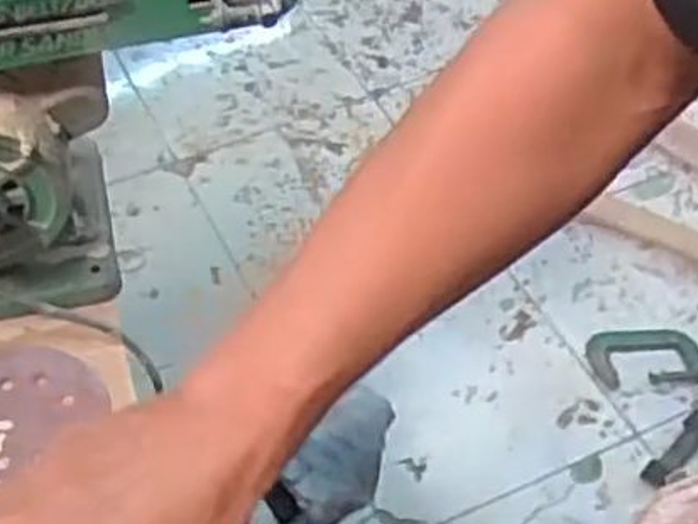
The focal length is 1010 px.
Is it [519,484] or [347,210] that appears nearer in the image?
[347,210]

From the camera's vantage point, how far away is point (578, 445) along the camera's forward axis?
4.942 ft

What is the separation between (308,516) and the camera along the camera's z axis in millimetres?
565

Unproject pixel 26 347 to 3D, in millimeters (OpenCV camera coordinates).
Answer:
(-233, 62, 707)

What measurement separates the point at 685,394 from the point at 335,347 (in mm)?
1268

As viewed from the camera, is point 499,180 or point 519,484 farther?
point 519,484

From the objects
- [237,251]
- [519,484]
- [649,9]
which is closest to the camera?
[649,9]

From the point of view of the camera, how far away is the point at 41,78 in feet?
2.102

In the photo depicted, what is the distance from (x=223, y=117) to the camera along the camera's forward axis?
189.0 cm

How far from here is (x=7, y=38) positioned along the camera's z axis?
56.6 centimetres

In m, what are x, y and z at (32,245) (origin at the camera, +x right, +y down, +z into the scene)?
(-0.224, -0.012, 0.696)

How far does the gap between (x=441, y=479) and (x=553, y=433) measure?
0.186 metres

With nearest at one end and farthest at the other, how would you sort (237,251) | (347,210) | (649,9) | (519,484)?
1. (649,9)
2. (347,210)
3. (519,484)
4. (237,251)

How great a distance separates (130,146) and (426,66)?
0.654m

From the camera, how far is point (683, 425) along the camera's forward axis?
152.1 centimetres

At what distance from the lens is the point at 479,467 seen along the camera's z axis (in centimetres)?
146.3

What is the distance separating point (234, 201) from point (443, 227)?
4.515 ft

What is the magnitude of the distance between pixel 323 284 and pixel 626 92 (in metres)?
0.135

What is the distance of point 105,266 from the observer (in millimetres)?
742

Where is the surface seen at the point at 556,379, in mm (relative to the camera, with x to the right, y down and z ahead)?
(306, 176, 1548)

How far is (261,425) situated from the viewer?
409mm

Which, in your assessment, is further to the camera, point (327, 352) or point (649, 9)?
point (327, 352)

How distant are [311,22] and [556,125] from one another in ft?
5.657
